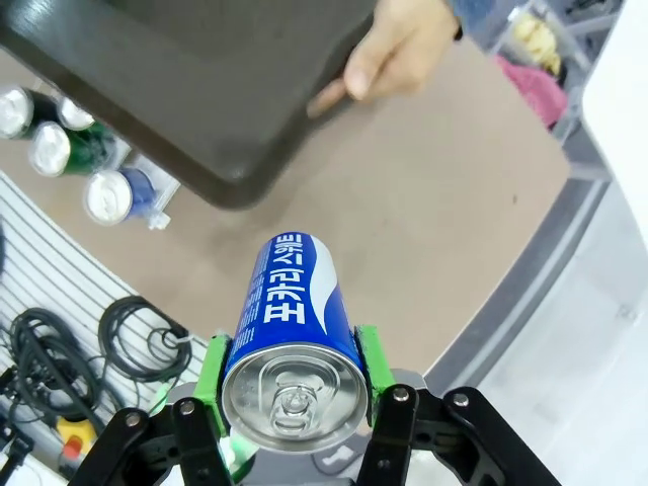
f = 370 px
The depth of pixel 44,365 is 57 centimetres.
From the viewpoint of this photo, pixel 237,362 is 11 centimetres away.
By my estimate, pixel 533,325 is 156 centimetres from the camera.
Between pixel 31,268 and pixel 511,292, the more distant from the lens is pixel 511,292.
For pixel 424,66 versus pixel 462,437, the deeper object is pixel 424,66.
Measured in 3D, the distance from pixel 424,66 to pixel 511,292 is 160 centimetres.
